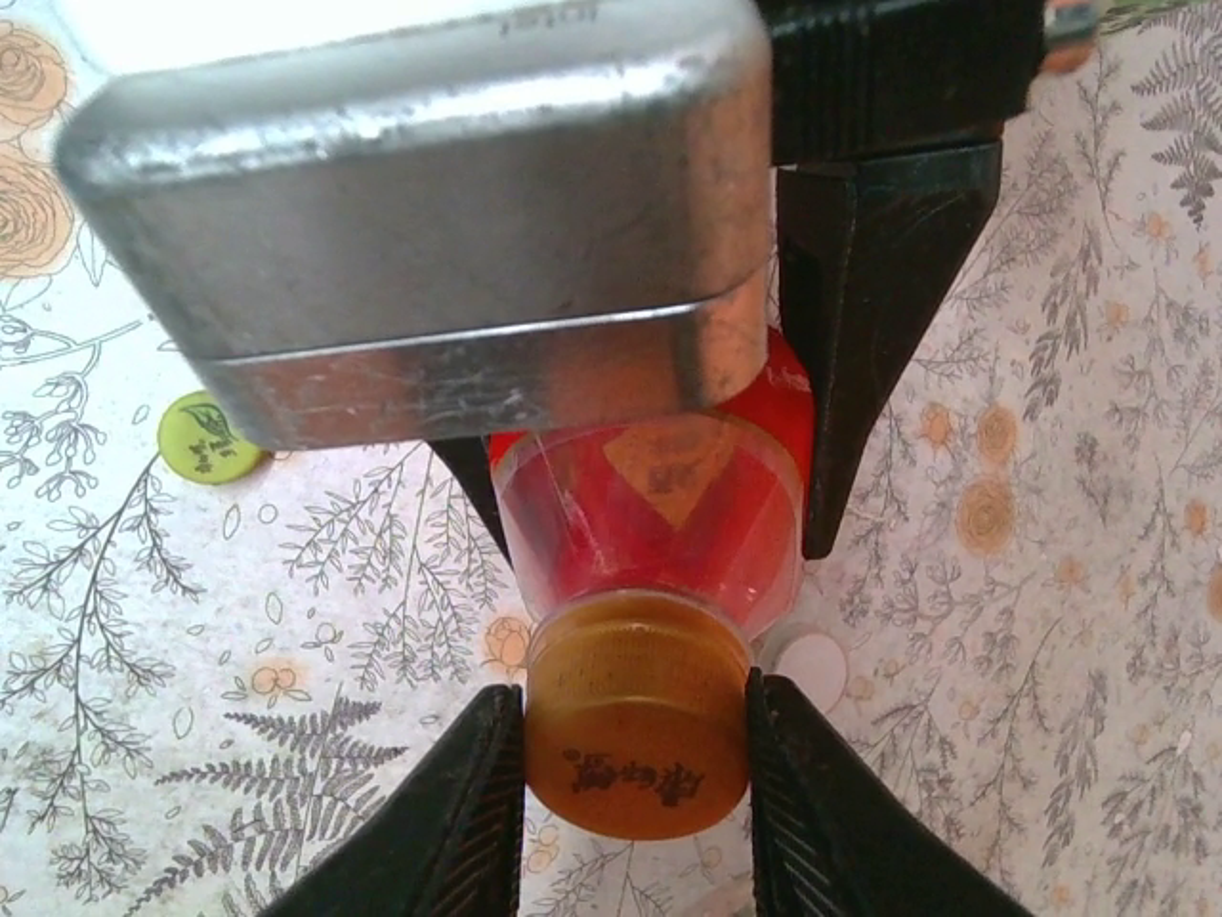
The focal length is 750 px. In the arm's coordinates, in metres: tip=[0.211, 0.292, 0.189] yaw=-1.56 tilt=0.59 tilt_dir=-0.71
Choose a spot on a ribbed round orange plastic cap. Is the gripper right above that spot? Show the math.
Ribbed round orange plastic cap: at (634, 677)
Going straight down, the gripper lands at: (629, 714)
Error right in the image ≈ -0.002 m
Error up in the image ≈ 0.007 m
Image right, in the arm's axes = (cos(yaw), sin(yaw)) = (cos(-1.56), sin(-1.56)) = (0.011, -1.000)
Image up, in the arm's axes = (-sin(yaw), cos(yaw)) = (1.000, 0.011)
Move = error right * image right + error up * image up = -0.002 * (0.011, -1.000) + 0.007 * (1.000, 0.011) = (0.007, 0.002) m
Target = tip + move = (0.211, 0.292) + (0.007, 0.002) = (0.218, 0.294) m
Length of the move = sqrt(0.007^2 + 0.002^2) = 0.007 m
Lined up (within 0.02 m)? 0.007 < 0.02, so yes
